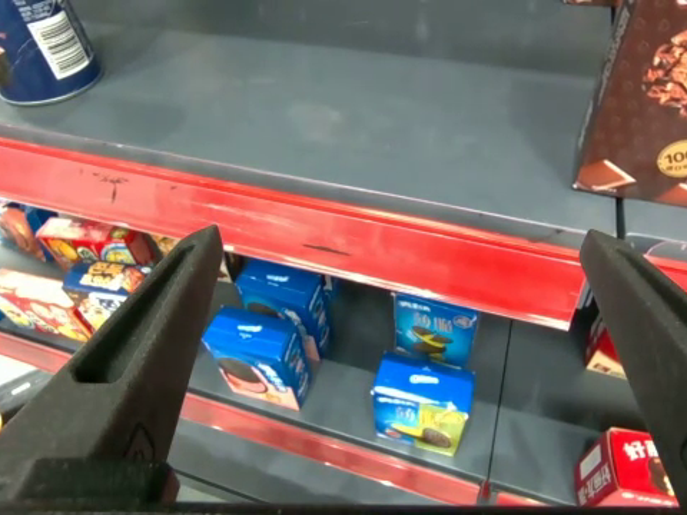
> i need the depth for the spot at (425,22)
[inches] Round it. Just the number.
14
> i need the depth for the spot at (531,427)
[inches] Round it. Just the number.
21
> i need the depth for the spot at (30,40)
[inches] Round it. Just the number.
12
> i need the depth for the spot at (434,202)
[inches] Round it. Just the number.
9
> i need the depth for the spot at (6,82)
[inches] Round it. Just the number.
12
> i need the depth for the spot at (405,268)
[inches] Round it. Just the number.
9
